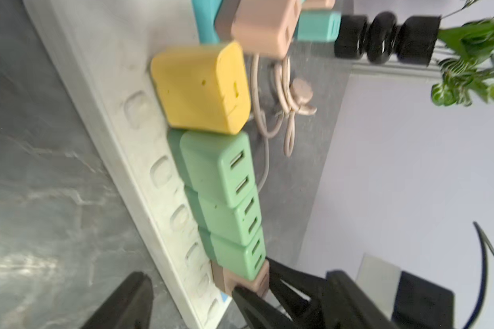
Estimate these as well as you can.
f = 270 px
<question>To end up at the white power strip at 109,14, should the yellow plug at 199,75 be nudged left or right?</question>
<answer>Left</answer>
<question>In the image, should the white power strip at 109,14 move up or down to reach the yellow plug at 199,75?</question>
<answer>Down</answer>
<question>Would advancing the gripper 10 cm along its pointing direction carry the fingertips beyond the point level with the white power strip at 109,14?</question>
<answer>Yes</answer>
